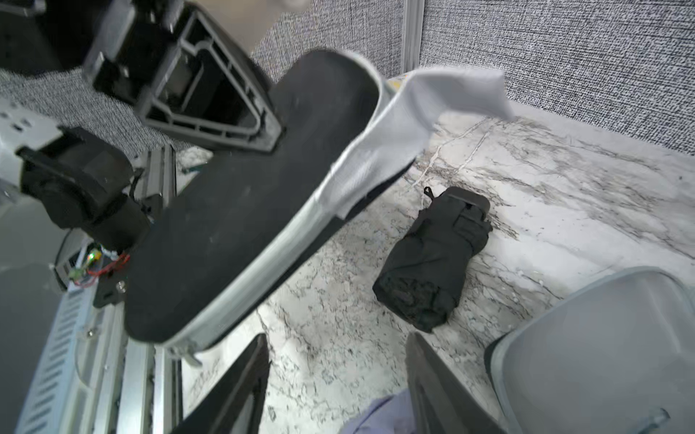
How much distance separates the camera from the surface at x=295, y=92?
12.5cm
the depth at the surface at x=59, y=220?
27.9cm
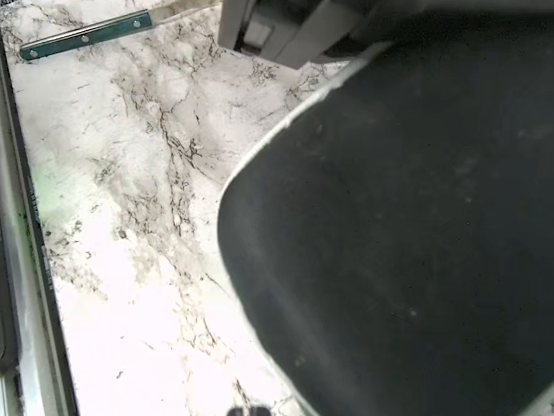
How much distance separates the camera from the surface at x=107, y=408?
19.4cm
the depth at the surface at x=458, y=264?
9.4cm
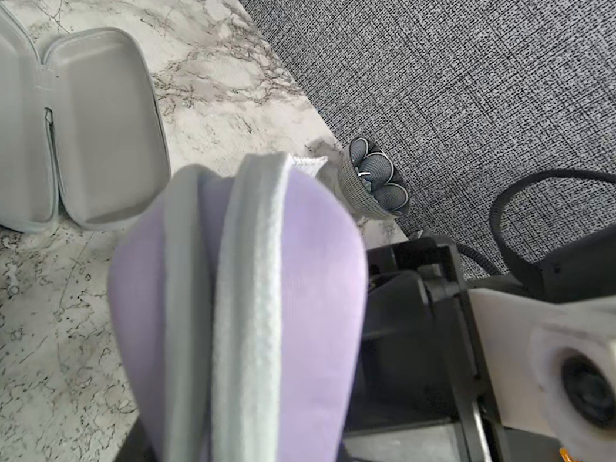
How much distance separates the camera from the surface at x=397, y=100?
66.6cm
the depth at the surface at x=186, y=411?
5.3cm
